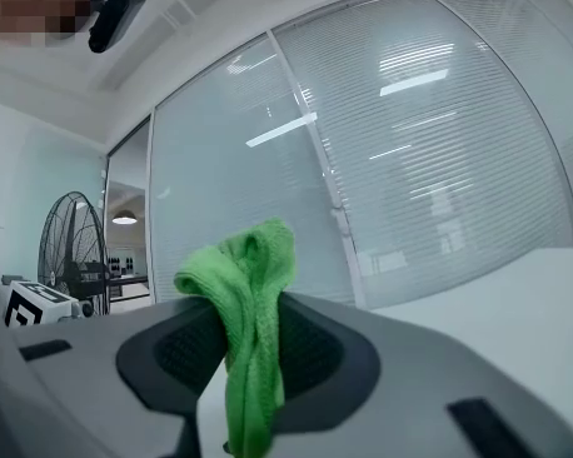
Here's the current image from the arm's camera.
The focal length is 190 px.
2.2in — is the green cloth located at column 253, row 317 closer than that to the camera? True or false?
False.
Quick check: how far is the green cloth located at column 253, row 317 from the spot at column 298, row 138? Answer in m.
0.757m.
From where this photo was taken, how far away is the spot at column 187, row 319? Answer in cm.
7.0cm.
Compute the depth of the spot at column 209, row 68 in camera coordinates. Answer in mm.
899mm.
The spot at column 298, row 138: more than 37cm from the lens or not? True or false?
True.
